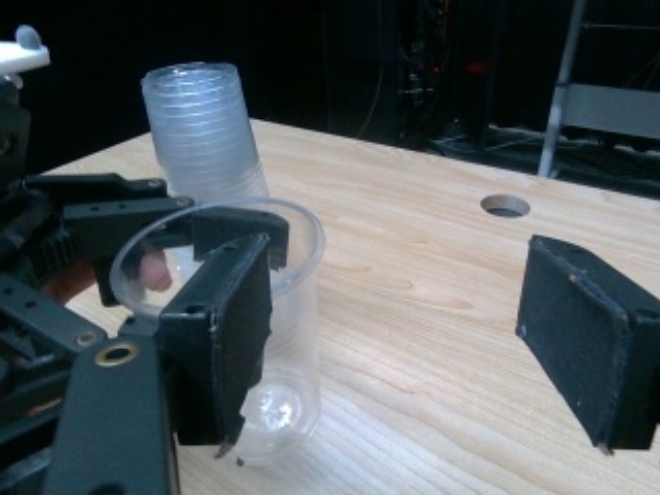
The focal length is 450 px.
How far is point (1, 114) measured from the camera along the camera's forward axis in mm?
148

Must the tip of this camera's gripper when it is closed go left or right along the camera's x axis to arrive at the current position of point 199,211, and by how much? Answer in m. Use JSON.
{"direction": "left", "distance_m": 0.067}

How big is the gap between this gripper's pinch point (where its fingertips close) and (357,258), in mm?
290

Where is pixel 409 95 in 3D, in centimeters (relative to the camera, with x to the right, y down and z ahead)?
(33.3, -63.2, 184.9)

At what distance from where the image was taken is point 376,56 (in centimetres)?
156.0

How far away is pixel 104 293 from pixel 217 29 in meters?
1.43

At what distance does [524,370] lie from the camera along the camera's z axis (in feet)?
0.94

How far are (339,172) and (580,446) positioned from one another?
39.4cm

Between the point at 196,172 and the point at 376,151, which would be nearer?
the point at 196,172

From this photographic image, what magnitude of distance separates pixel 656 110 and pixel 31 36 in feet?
5.76

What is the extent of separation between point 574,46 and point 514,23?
56.7 cm

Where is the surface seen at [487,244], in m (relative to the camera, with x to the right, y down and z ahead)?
(0.145, -0.003, 0.405)

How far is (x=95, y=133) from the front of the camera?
1.18m

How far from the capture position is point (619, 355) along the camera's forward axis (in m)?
0.07

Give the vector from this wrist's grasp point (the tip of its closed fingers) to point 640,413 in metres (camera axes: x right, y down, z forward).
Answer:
(0.035, 0.020, -0.043)

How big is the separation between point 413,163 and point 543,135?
1.81 m

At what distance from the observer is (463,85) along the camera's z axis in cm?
213.4

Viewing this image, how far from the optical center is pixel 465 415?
0.26 m

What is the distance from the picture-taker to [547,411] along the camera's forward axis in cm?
26.0

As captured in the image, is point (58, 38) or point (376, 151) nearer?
point (376, 151)

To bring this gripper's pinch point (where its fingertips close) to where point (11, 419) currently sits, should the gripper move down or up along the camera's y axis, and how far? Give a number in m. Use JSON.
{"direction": "down", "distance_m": 0.038}

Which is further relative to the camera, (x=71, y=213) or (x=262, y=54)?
(x=262, y=54)

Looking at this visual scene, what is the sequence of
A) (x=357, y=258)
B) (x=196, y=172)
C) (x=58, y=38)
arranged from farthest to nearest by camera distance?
(x=58, y=38), (x=357, y=258), (x=196, y=172)

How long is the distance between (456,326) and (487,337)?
23 mm

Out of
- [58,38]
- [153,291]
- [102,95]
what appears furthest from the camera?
[102,95]

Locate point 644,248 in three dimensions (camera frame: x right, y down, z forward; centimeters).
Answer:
(27.9, 0.1, 38.1)

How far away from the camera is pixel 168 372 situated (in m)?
0.07
